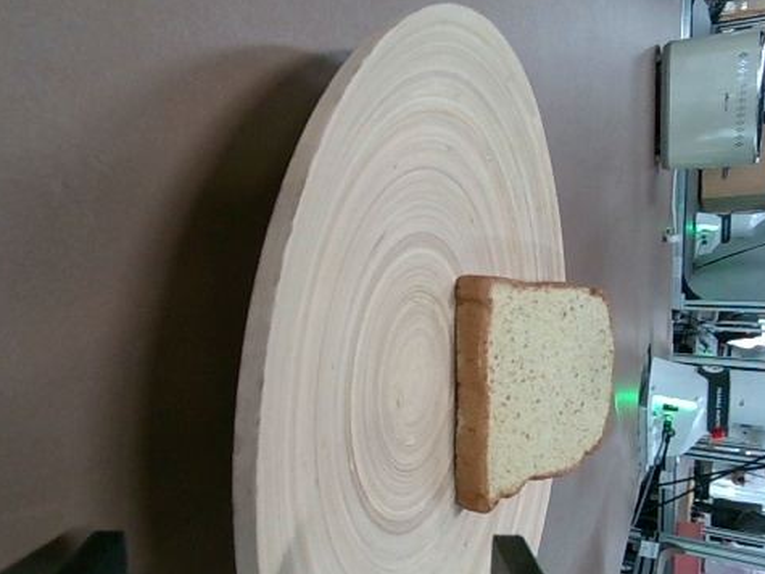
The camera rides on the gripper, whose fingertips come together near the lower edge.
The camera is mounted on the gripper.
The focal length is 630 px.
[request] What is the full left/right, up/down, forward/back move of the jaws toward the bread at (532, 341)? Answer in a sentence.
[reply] The end effector reaches the bread at (532, 341) with its fingertips after moving 0.105m to the right, 0.033m up and 0.166m forward.
